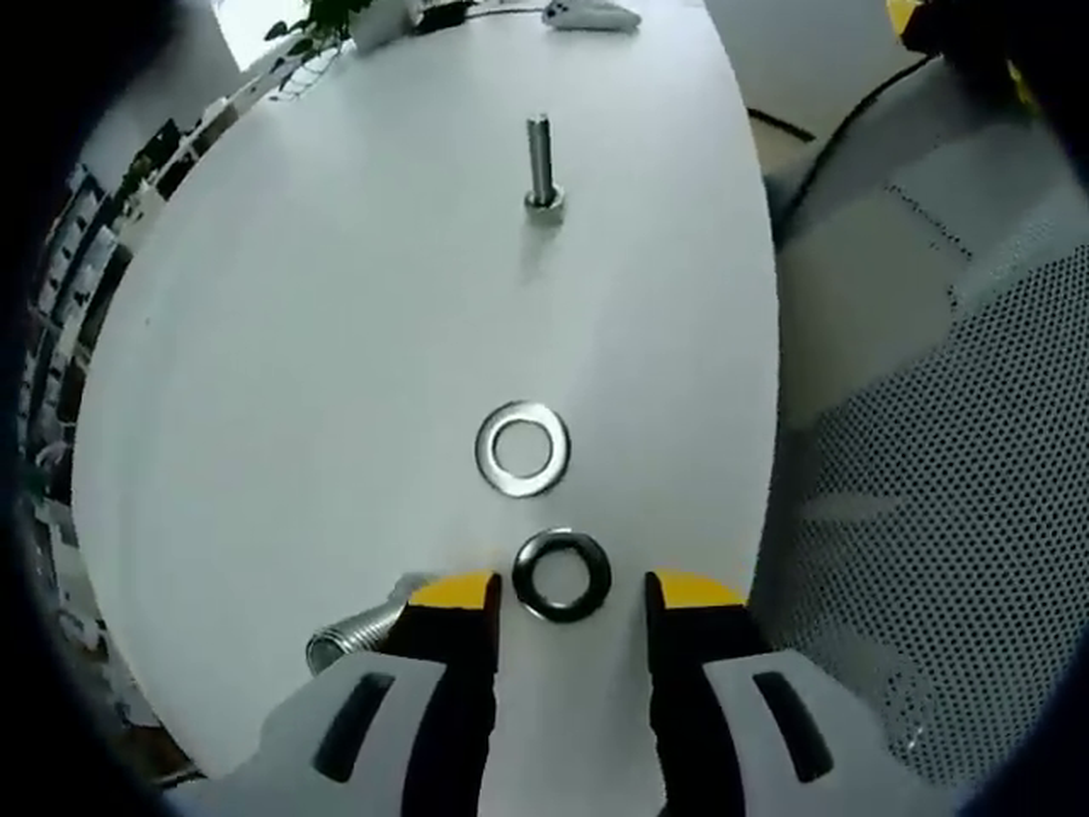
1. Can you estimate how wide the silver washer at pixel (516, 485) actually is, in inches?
Maybe 1.5 in.
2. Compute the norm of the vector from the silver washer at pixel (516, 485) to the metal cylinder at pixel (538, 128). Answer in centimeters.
Around 14.8 cm.
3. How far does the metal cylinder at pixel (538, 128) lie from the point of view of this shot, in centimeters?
11.4 cm or so.
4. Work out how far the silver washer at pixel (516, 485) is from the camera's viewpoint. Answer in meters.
0.138 m or so.
